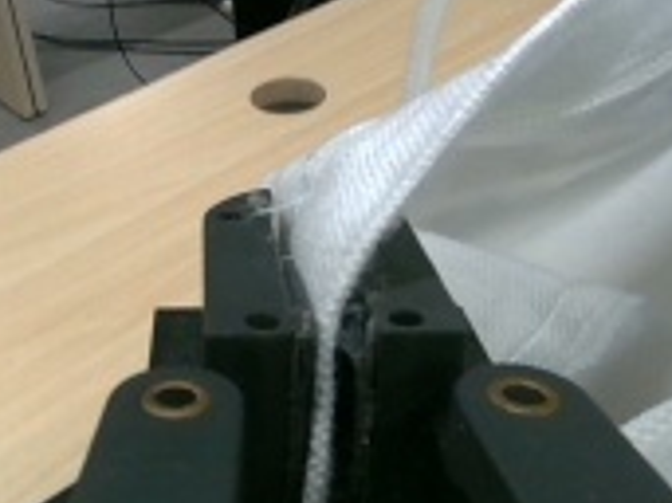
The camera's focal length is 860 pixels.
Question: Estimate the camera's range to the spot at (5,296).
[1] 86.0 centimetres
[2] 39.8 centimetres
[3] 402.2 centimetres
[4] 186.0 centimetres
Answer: [2] 39.8 centimetres

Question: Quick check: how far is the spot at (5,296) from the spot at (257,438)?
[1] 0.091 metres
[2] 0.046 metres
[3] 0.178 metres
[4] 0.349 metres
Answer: [4] 0.349 metres

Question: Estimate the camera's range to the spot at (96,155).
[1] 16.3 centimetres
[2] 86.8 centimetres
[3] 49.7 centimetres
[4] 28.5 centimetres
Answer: [3] 49.7 centimetres

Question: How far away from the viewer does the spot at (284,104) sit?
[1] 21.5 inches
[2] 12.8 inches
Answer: [1] 21.5 inches

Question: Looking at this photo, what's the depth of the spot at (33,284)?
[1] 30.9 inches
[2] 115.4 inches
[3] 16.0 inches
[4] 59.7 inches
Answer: [3] 16.0 inches

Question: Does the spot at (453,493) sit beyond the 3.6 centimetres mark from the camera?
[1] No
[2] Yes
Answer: [2] Yes

